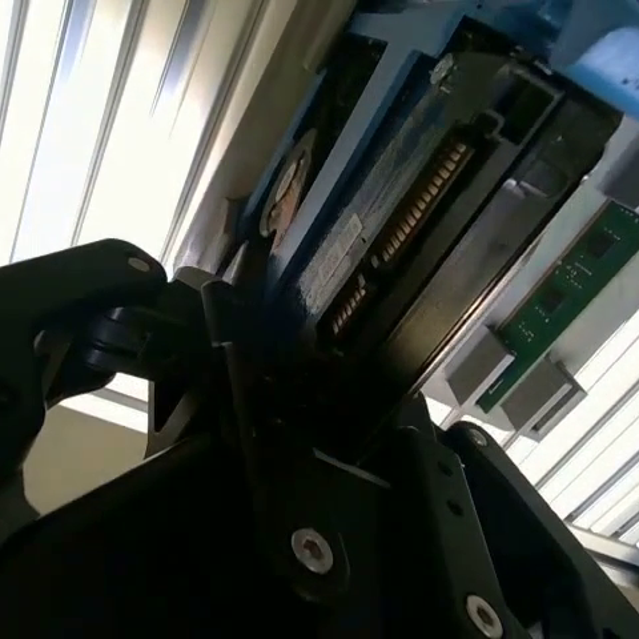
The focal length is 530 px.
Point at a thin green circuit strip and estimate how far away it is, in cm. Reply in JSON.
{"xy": [610, 242], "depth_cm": 21.7}
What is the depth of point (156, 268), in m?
0.114
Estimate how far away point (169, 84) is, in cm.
21.2
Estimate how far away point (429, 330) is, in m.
0.092
